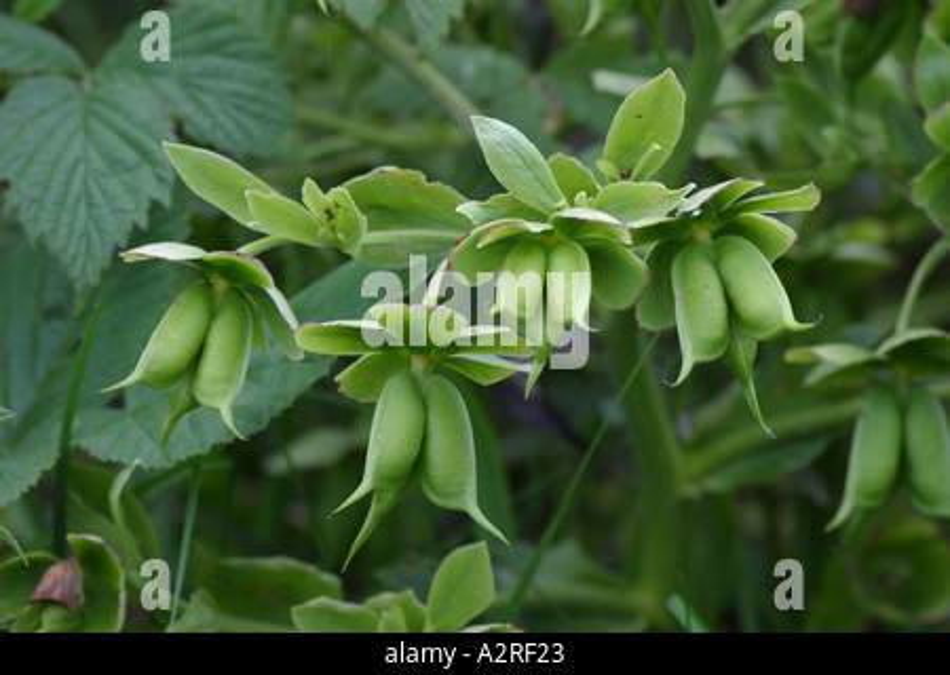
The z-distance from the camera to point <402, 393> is 239 mm.
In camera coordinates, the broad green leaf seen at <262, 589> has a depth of 299 mm.
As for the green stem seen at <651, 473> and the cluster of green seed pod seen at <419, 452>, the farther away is the green stem.
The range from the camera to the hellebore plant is 240 mm.
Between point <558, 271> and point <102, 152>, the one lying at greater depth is point <102, 152>.
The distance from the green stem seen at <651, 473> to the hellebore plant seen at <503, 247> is 105 mm.
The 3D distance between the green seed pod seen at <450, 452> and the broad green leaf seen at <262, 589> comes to 77 mm.
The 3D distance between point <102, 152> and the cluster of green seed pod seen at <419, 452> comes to 100 mm.
